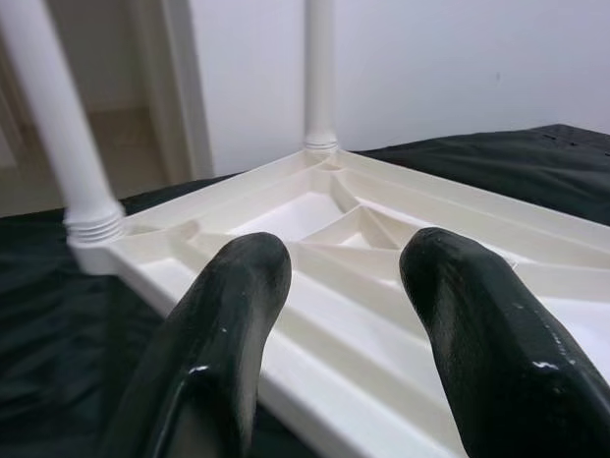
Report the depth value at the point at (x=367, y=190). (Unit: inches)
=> 19.3 in
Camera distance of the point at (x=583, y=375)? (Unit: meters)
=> 0.056 m
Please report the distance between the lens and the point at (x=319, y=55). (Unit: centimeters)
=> 48.9 cm
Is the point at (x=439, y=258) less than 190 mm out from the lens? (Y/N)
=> Y
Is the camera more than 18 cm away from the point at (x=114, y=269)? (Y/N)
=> Y
